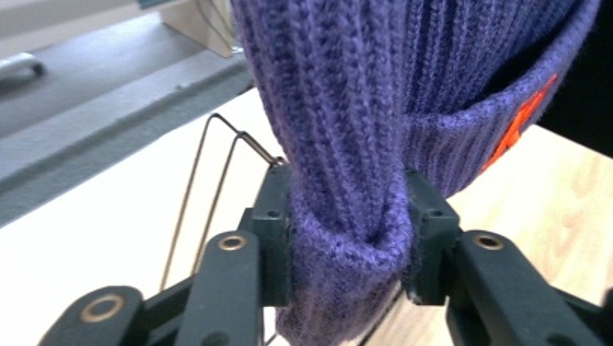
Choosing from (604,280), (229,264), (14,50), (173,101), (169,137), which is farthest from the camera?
(173,101)

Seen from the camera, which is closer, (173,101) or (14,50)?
(14,50)

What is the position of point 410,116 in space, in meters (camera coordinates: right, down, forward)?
(0.030, -0.016, 0.095)

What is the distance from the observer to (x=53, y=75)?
1450 mm

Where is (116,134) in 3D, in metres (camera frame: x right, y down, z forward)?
(-0.725, -0.147, 1.245)

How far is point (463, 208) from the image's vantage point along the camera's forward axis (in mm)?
396

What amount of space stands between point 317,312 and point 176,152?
0.388m

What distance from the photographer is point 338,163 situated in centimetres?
6.8

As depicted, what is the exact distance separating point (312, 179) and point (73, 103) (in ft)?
5.322

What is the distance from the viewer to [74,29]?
108.7cm

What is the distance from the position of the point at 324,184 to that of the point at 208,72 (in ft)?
5.349

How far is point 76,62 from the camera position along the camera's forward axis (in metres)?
1.529

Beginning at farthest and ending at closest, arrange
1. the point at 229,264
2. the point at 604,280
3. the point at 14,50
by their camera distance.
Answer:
1. the point at 14,50
2. the point at 604,280
3. the point at 229,264

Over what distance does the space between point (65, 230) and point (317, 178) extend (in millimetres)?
379

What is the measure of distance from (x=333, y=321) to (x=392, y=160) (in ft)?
0.147

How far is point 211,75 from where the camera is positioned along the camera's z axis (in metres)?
1.541

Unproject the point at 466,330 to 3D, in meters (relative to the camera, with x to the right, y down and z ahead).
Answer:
(0.033, 0.033, 0.068)

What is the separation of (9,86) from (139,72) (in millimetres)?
511

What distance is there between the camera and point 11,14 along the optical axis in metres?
0.951

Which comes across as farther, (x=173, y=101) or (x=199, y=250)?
(x=173, y=101)

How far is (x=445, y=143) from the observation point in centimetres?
9.8

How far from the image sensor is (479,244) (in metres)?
0.070
